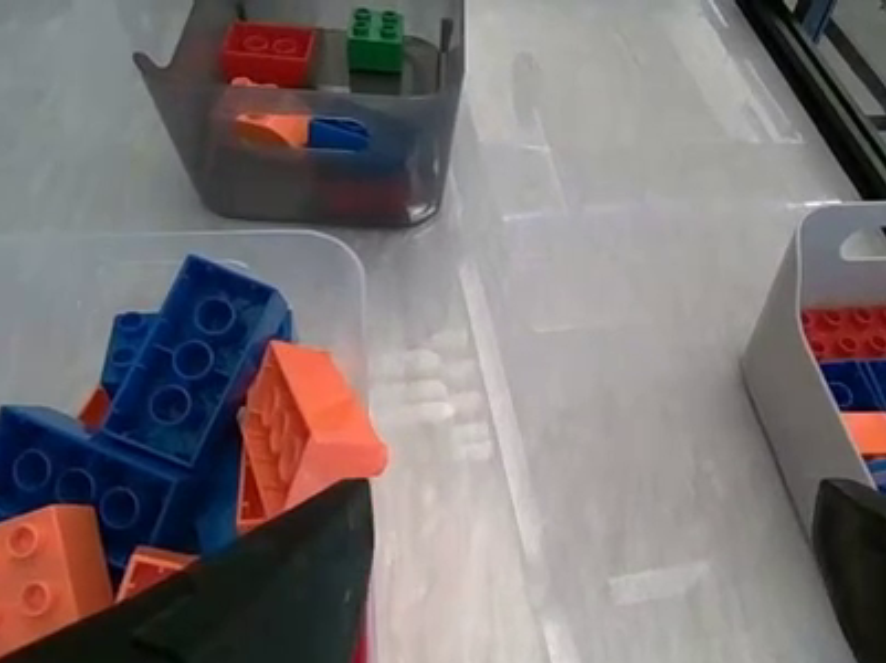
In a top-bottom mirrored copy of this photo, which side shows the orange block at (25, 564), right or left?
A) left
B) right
A
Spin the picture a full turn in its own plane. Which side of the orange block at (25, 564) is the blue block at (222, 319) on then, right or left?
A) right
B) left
A
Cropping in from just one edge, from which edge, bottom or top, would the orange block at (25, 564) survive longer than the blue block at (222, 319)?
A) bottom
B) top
B
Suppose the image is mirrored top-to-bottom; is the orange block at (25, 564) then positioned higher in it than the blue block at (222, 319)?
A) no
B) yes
B
